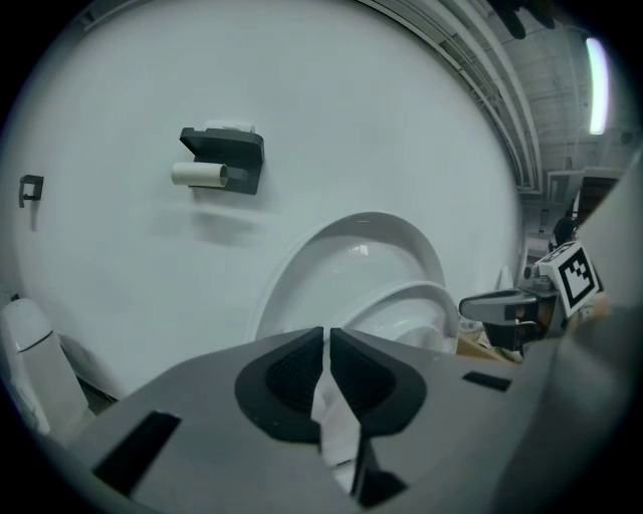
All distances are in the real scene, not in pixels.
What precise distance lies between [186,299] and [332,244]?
0.388 m

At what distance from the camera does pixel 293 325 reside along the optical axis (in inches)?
6.68

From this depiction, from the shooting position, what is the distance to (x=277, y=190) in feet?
1.080

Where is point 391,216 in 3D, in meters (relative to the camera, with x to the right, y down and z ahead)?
(0.094, -0.056, 0.198)

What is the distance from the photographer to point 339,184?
37.3 centimetres

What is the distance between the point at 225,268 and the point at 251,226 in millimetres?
117

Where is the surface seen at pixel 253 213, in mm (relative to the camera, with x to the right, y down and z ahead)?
(-160, -98, 322)

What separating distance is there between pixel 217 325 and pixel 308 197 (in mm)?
405

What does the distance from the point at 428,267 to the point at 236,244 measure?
40.7cm

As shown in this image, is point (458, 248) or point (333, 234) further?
point (458, 248)

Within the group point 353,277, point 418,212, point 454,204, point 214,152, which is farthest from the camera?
point 454,204

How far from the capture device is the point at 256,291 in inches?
13.73

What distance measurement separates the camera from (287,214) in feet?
1.134

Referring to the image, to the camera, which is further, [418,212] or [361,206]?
[418,212]

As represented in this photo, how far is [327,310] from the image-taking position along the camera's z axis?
0.188m

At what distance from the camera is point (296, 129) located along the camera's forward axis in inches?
12.41

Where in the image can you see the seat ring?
(408, 307)

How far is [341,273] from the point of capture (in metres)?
0.198
